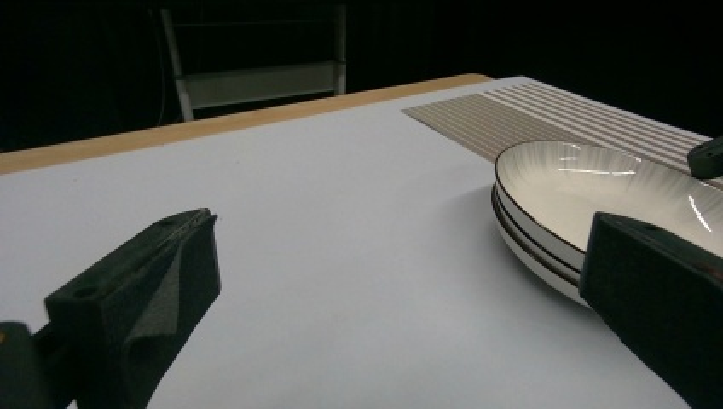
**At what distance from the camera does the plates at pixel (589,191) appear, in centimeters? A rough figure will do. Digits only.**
32

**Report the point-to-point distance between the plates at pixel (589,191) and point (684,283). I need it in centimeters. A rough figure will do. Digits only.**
29

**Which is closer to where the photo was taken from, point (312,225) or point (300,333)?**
point (300,333)

